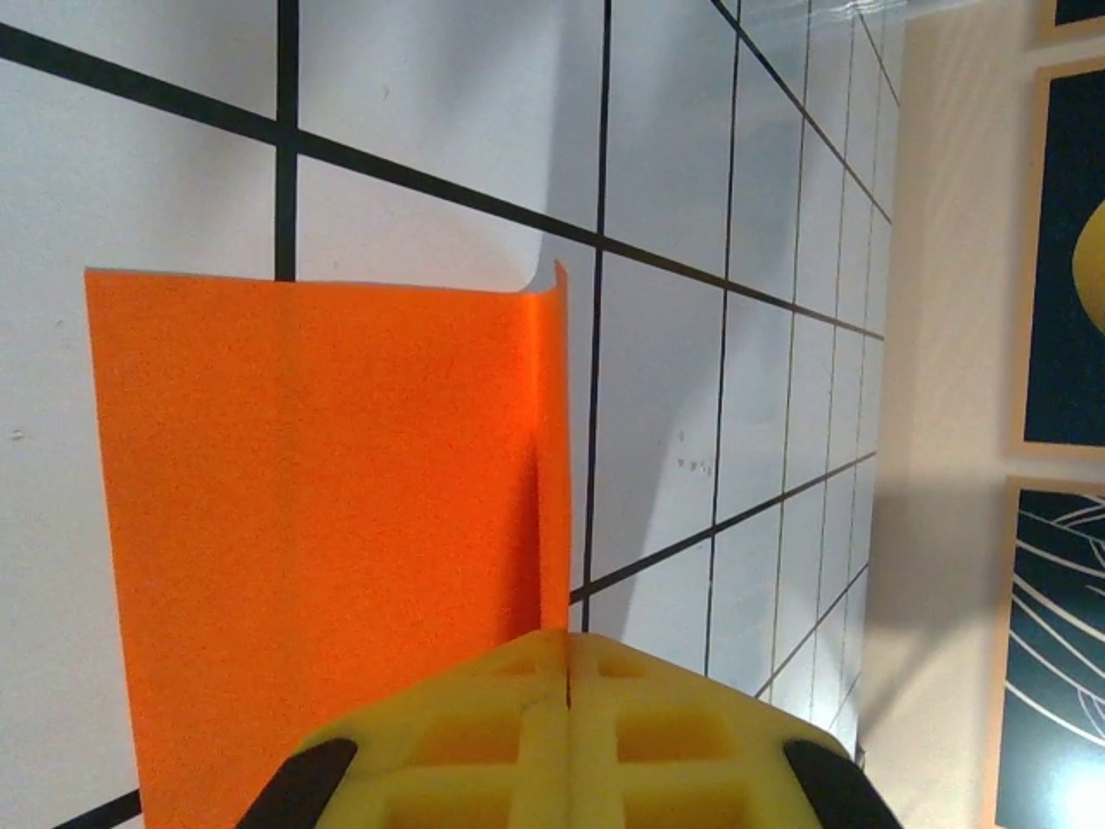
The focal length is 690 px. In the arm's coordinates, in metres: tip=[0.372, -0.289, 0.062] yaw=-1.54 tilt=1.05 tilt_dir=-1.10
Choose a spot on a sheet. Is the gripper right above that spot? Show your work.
Sheet: pixel (311, 518)
Spot straight below the gripper: (331, 602)
Offset right in the image ≈ -0.004 m
Offset up in the image ≈ 0.016 m
Image right, in the arm's axes = (cos(yaw), sin(yaw)) = (cos(-1.54), sin(-1.54)) = (0.031, -1.000)
Image up, in the arm's axes = (-sin(yaw), cos(yaw)) = (1.000, 0.031)
Move = offset right × image right + offset up × image up = -0.004 × (0.031, -1.000) + 0.016 × (1.000, 0.031) = (0.016, 0.004) m
Target = tip + move = (0.372, -0.289) + (0.016, 0.004) = (0.388, -0.285) m
Distance to move = √(0.016² + 0.004²) = 0.016 m
Lined up (within 0.02 m)? 0.016 < 0.02, so yes
